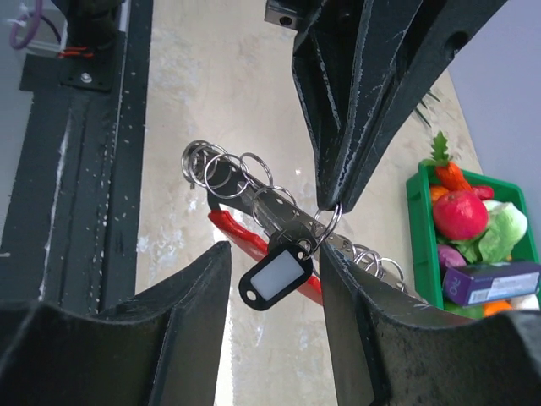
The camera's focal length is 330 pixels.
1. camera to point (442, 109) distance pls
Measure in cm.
76.9 cm.
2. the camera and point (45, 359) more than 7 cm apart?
No.
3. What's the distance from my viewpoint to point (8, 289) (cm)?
37.7 cm.
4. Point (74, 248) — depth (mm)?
417 mm.
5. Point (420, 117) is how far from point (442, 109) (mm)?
82 mm.
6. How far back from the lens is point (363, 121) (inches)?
5.1 in.
